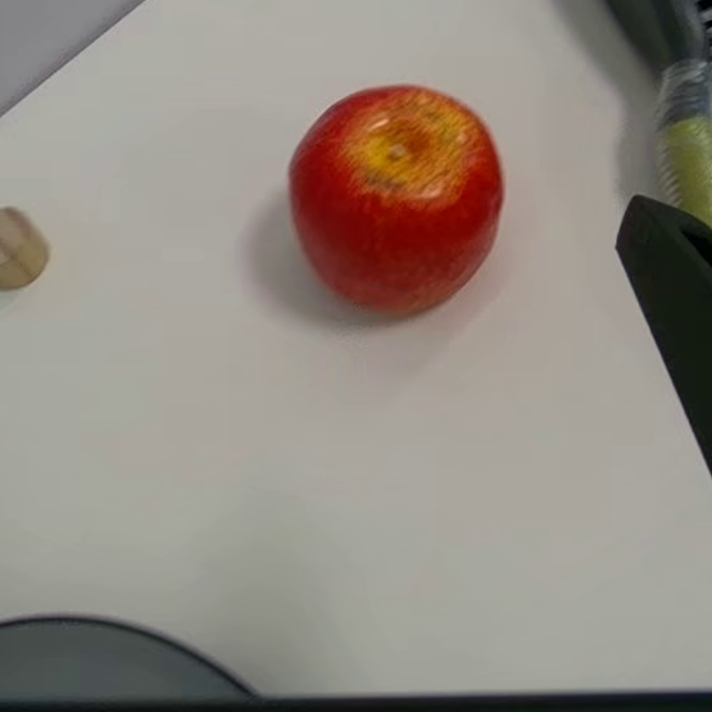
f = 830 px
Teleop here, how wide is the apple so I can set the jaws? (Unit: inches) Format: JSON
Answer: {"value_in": 2.9}
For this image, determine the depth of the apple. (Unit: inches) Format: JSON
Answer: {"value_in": 10.9}
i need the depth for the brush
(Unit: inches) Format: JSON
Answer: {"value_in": 12.5}
